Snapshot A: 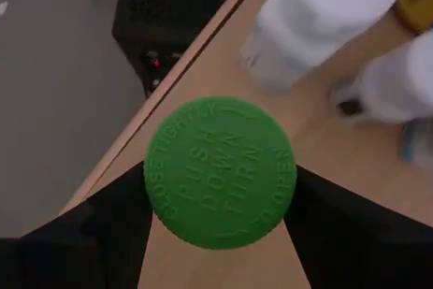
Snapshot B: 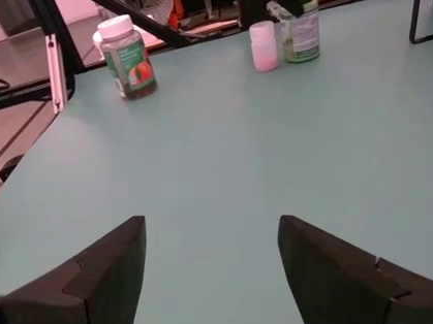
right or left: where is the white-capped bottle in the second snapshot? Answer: Left.
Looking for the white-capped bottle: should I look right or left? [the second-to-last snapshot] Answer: Right.
